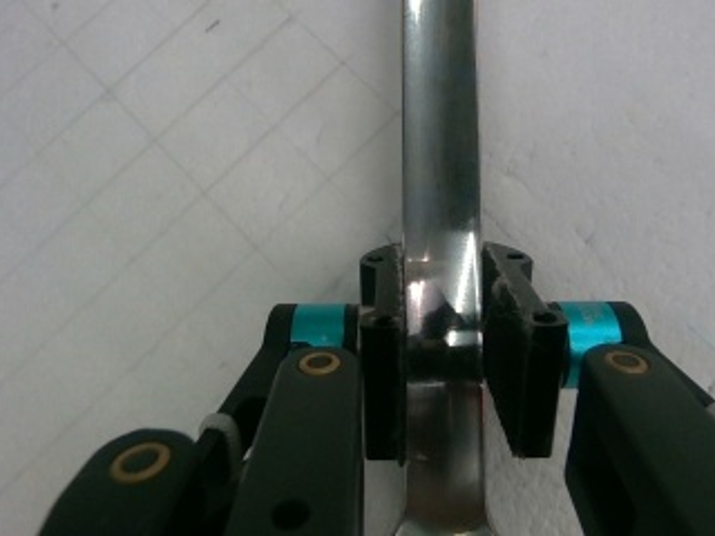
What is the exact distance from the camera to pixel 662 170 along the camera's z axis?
10.6 centimetres

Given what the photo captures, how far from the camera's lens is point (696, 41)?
11.0 cm

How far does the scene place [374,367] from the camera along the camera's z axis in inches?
3.06

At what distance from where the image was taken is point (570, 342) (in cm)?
7.7

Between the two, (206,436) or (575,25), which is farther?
(575,25)

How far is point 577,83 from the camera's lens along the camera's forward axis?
111mm

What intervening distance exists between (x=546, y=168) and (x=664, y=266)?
3.4cm

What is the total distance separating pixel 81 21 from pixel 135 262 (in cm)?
6.5

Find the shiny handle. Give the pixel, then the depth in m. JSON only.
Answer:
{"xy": [439, 202], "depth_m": 0.090}

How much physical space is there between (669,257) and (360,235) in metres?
0.070

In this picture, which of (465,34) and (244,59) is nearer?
(465,34)

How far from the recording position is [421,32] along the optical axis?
0.094 metres

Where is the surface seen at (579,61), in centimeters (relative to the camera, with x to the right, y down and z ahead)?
(5.3, -4.9, 11.2)

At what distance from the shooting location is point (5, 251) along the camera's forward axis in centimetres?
12.3

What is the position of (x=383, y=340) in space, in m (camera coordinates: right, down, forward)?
(0.004, 0.011, 0.076)

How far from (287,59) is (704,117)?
0.100 metres

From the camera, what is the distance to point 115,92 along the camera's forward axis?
12.4 cm

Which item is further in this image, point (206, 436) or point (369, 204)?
point (369, 204)
